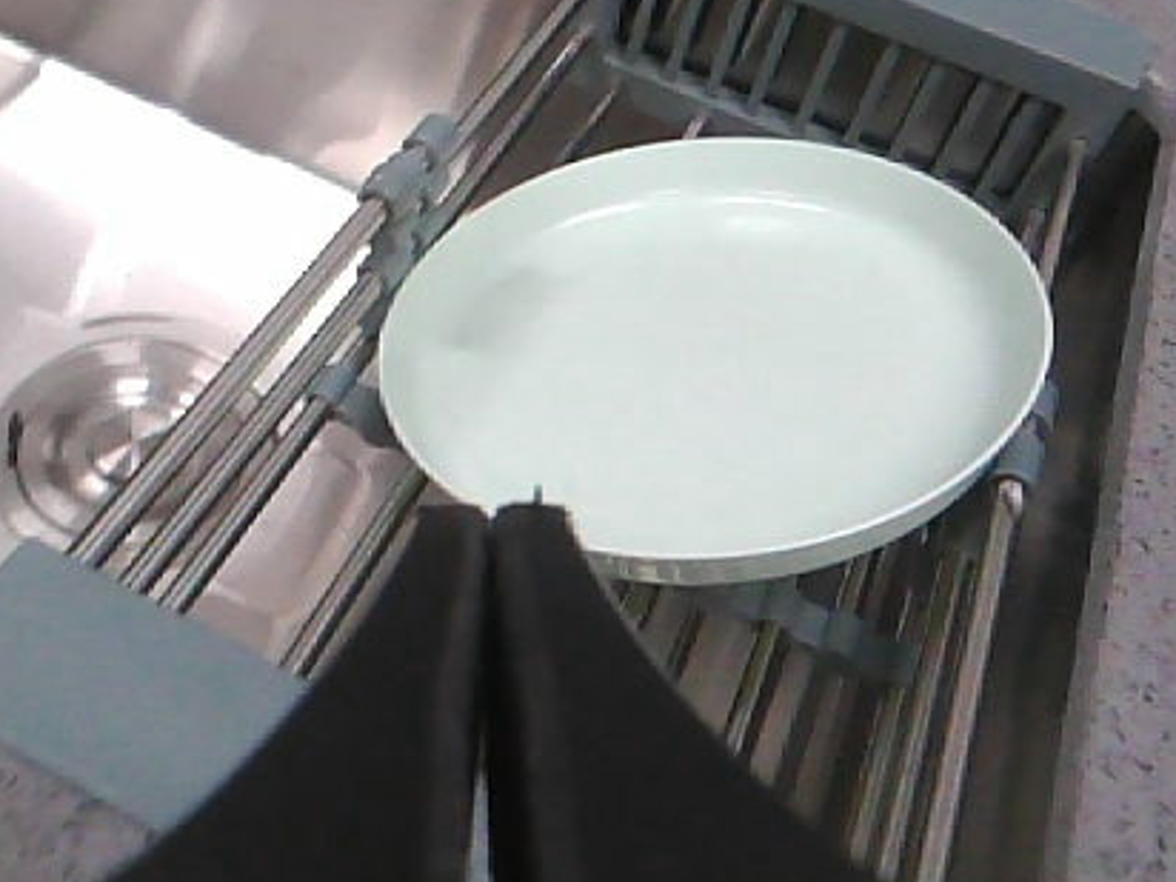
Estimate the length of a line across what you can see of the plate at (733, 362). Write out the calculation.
Actual span ≈ 17.5 cm
Opposite edges: (381, 362), (1046, 362)
Span in the image = 1046 - 381 = 665 px
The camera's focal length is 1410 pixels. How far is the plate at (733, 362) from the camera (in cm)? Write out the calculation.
Distance from the camera = focal length * actual span / span in the image = 1410 * 17.5 / 665 = 37.1 cm
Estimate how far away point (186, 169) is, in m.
0.65
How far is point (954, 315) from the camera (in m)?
0.40
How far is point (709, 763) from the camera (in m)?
0.08
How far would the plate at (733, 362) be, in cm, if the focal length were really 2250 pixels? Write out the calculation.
Distance from the camera = focal length * actual span / span in the image = 2250 * 17.5 / 665 = 59.2 cm
